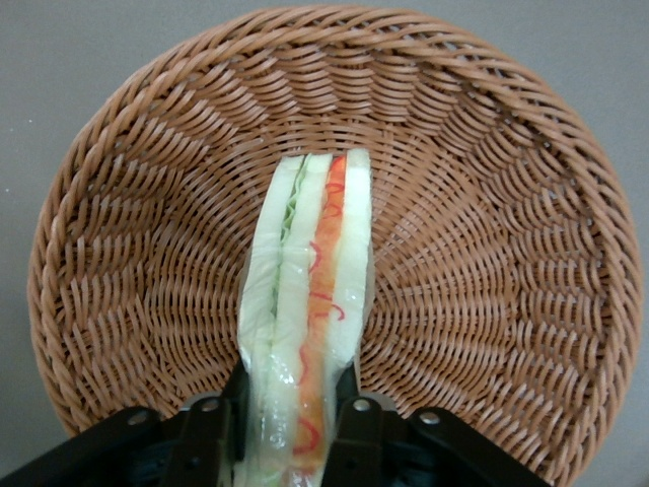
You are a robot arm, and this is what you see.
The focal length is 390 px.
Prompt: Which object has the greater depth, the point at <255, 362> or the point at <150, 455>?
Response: point at <255, 362>

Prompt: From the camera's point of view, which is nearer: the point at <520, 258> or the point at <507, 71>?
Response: point at <507, 71>

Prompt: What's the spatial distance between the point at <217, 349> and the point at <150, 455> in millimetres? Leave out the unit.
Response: 138

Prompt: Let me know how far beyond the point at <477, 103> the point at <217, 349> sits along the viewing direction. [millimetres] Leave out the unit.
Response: 65

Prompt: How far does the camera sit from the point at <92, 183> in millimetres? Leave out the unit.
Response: 182

